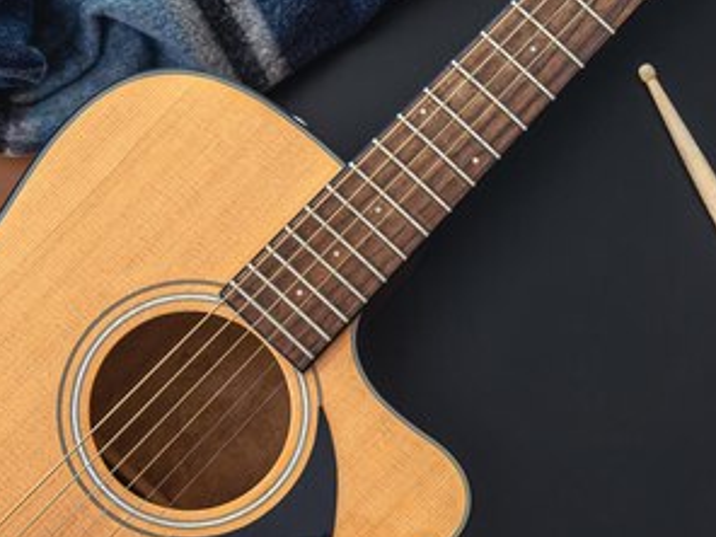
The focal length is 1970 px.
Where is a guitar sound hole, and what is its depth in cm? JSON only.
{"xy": [189, 410], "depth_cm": 101.0}
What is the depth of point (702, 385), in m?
1.093
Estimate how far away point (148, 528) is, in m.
0.940
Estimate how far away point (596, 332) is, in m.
1.090
